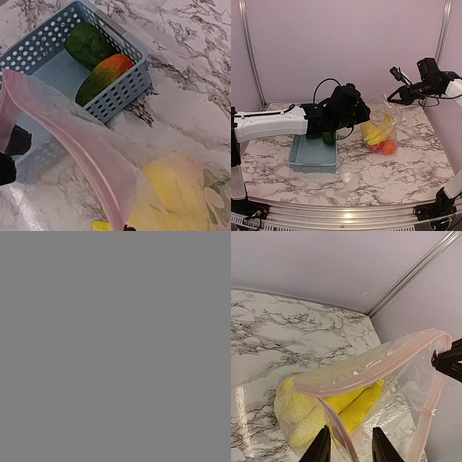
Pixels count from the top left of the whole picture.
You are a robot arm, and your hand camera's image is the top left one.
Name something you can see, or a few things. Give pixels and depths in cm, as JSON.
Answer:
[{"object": "green pepper", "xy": [88, 44], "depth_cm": 46.7}, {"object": "green-orange fruit", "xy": [104, 72], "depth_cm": 43.4}]

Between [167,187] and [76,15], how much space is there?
0.384 meters

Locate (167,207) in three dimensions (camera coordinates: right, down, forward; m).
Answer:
(0.047, 0.084, 0.247)

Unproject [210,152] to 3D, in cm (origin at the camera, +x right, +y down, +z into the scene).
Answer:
(13.9, 5.4, 39.8)

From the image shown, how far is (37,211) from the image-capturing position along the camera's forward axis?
1.399ft

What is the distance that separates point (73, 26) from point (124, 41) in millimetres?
142

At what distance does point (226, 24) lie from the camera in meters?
0.483

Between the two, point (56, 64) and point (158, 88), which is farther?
point (56, 64)

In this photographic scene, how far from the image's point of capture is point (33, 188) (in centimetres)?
44.5

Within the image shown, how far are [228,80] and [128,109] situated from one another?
17.2cm

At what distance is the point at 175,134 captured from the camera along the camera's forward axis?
1.392 feet

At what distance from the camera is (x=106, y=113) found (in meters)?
0.433

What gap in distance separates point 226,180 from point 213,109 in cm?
11.3

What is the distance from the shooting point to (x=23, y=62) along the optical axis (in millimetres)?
515

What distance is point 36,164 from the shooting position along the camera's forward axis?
42.8cm

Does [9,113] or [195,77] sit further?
[195,77]

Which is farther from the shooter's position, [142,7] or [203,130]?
[142,7]

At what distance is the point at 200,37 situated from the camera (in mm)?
486
